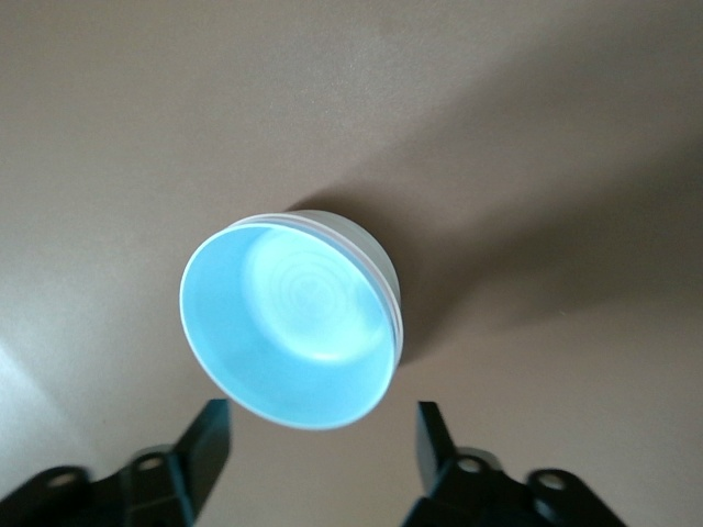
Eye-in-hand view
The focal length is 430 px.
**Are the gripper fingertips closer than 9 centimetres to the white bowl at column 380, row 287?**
yes

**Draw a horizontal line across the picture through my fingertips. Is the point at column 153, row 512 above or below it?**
below

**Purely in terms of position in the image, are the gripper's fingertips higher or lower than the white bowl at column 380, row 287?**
lower

